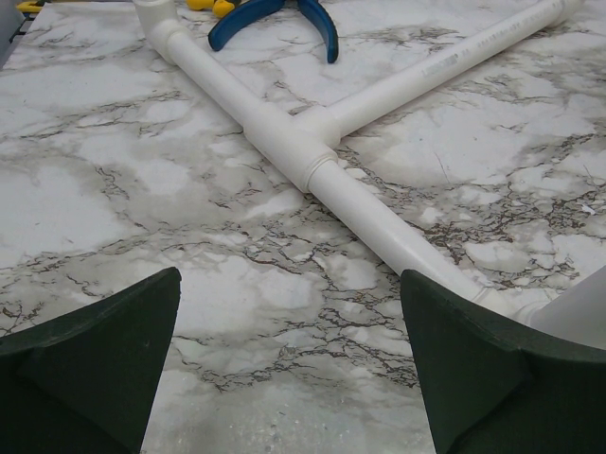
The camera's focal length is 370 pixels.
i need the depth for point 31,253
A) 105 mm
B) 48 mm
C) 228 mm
C
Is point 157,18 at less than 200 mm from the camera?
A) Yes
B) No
B
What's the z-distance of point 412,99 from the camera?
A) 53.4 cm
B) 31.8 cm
B
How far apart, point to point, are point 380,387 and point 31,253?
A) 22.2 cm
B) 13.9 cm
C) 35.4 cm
A
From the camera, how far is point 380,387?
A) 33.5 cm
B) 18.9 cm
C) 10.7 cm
B
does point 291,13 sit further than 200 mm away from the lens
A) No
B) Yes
B
